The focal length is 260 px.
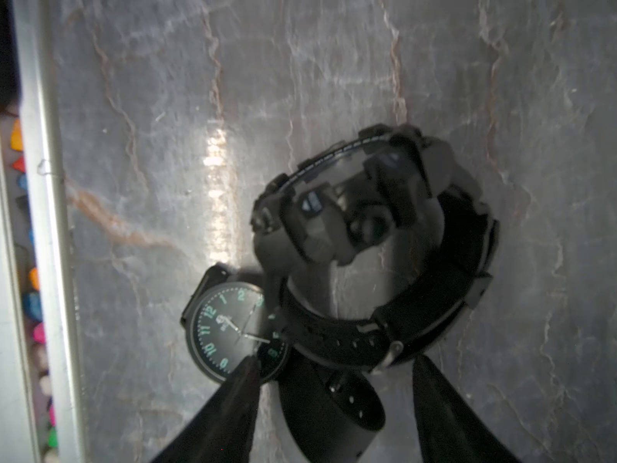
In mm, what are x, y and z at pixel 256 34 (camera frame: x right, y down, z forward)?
(-19, -67, 95)

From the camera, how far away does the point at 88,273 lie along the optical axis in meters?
0.110

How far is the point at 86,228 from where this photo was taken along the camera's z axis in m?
0.107

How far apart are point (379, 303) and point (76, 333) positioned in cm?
12.2

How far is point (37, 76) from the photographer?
10.1 cm

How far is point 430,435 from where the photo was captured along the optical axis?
6.9 centimetres

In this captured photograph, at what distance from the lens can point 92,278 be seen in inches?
4.33

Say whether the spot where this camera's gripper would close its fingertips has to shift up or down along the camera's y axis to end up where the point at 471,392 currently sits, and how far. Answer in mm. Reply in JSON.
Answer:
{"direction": "down", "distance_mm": 19}

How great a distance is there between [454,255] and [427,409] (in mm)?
50

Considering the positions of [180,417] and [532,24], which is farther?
[180,417]

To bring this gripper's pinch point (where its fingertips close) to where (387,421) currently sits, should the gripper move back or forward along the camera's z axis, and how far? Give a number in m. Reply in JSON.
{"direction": "forward", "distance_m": 0.019}

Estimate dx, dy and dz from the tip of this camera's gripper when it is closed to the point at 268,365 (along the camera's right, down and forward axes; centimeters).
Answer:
(-2.4, -0.3, 0.2)

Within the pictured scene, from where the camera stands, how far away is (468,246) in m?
0.089

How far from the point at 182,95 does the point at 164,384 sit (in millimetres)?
108

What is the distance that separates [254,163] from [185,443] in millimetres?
80

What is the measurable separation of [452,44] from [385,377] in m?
0.129

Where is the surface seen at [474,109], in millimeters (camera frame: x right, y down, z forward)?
(66, -45, 95)

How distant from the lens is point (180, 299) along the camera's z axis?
11.0cm

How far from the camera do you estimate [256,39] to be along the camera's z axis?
9.6 cm

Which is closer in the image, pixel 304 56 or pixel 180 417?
pixel 304 56

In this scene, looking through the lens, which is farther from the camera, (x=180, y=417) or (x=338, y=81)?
(x=180, y=417)

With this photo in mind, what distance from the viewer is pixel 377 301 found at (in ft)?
0.352

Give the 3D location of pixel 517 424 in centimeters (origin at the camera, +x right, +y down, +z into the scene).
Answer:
(9.7, 8.3, 11.3)

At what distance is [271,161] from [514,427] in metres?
0.156

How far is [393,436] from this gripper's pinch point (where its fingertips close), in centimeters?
5.1
